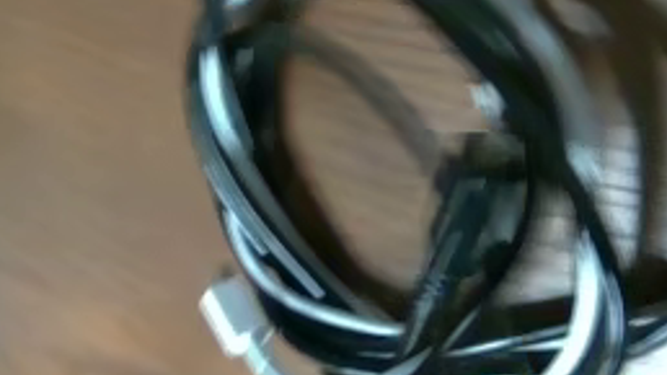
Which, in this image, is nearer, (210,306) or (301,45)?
(301,45)

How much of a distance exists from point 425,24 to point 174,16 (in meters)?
0.073

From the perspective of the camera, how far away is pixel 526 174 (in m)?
0.143

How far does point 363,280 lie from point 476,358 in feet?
0.115

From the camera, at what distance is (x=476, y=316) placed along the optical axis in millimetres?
158

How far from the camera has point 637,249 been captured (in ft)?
0.446

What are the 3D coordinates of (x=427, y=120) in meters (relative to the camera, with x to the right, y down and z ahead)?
(0.017, -0.012, 0.157)

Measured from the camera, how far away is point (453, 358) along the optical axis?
0.161m

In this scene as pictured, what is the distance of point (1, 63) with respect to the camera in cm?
26.9

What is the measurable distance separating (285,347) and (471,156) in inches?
3.30

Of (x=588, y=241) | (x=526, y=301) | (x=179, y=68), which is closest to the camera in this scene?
(x=588, y=241)

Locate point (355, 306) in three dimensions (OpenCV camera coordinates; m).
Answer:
(0.005, 0.026, 0.181)

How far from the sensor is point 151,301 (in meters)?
0.255

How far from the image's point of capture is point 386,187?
0.169 meters

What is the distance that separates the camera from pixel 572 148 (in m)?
0.138

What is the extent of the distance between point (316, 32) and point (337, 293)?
2.18 inches

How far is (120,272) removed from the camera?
263 mm

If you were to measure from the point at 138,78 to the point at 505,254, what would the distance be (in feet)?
0.370

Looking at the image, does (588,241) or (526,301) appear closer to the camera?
(588,241)

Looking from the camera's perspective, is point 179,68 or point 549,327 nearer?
point 549,327

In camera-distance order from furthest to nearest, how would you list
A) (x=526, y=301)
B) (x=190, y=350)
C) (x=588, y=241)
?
(x=190, y=350), (x=526, y=301), (x=588, y=241)

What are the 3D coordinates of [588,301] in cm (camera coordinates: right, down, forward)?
(4.2, 1.9, 13.7)
